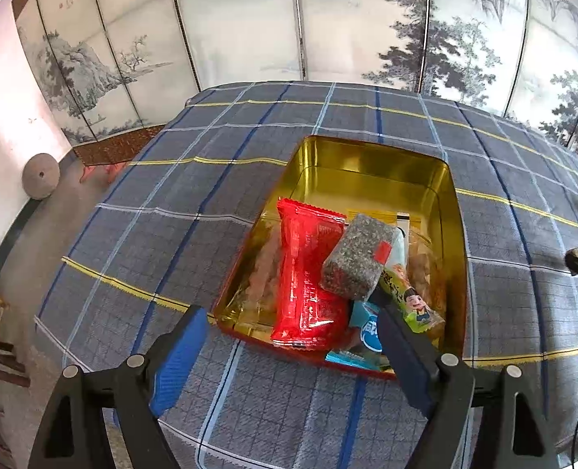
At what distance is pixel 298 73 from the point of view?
0.932 m

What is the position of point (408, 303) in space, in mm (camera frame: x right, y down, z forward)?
(80, 46, 152)

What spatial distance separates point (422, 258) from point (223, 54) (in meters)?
1.131

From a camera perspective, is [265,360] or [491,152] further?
[491,152]

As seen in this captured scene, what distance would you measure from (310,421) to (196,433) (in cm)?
9.0

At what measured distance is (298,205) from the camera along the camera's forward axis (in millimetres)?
195

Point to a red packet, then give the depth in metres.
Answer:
[309, 278], 0.170 metres

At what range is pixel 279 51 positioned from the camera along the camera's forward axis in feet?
2.801

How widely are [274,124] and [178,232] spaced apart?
0.831 feet

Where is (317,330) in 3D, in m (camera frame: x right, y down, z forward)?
(0.019, 0.064, 0.159)

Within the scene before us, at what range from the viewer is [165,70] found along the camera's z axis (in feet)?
3.073

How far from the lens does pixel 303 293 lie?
0.541 feet

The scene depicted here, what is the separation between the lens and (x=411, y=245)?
202 mm

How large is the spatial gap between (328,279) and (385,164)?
185mm

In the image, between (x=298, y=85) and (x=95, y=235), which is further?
(x=298, y=85)

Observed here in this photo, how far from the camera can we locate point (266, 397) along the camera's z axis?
0.165m

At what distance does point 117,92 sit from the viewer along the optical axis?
1.044m
